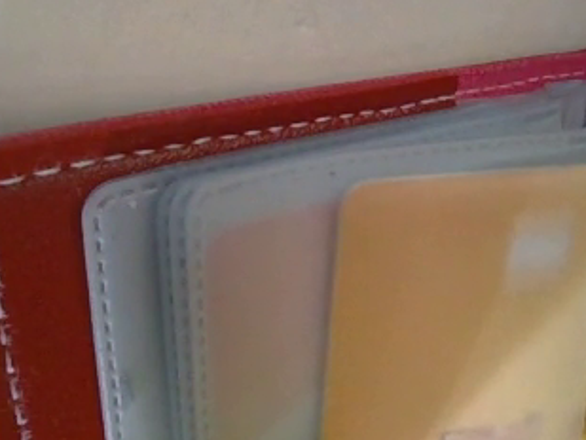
Input: Is the spot at (4, 154) nearer to the camera than the spot at (439, 425), or the other way round?
Output: Of the spot at (4, 154) and the spot at (439, 425), the one nearer the lens is the spot at (4, 154).
Input: Camera-to-spot at (25, 14) range?
Output: The distance between the lens and the spot at (25, 14) is 6.3 centimetres.
Input: What is the depth value of the spot at (408, 239)?
Output: In camera coordinates, the spot at (408, 239) has a depth of 8.3 centimetres.
Input: What's the depth of the spot at (188, 99) in this frame?
Output: Measured from the camera, the spot at (188, 99) is 7.4 centimetres away.
Input: For this image, determine the depth of the spot at (368, 21).
Output: Measured from the camera, the spot at (368, 21) is 8.3 centimetres away.
Input: Guess how far the spot at (126, 57) is from the lens.
Output: The depth of the spot at (126, 57) is 6.9 centimetres.
Input: Measure the straight-line distance from the spot at (4, 154) to the spot at (408, 239).
Output: The distance of the spot at (4, 154) from the spot at (408, 239) is about 4.3 centimetres.
